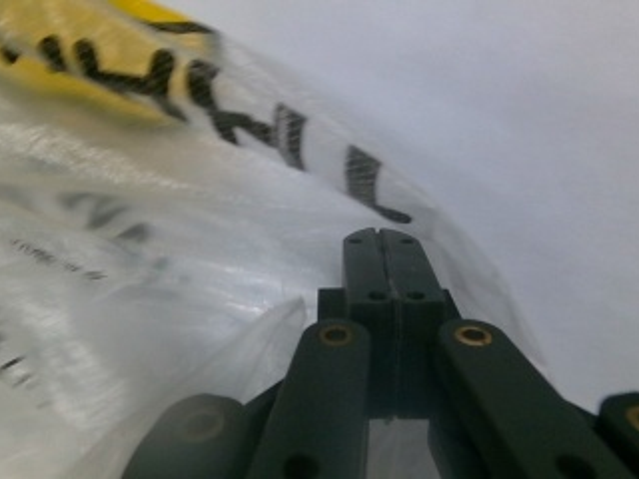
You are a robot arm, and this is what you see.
Q: Compare the depth of the spot at pixel <314, 234> and the spot at pixel <386, 312>; which is closer to the camera? Reply in plain English.
A: It's the spot at pixel <386, 312>.
Q: Is the gap between the camera and the spot at pixel <46, 80> smaller than 30cm?
A: yes
Q: Range to the spot at pixel <328, 312>? Reply in plain English.
A: Close to 8.7cm.
Q: Find the depth of the spot at pixel <204, 152>. Reply in plain English.
A: The camera is 16.5cm from the spot at pixel <204, 152>.
Q: Camera-to-spot at pixel <296, 260> range? Reply in plain English.
A: The depth is 15.2cm.
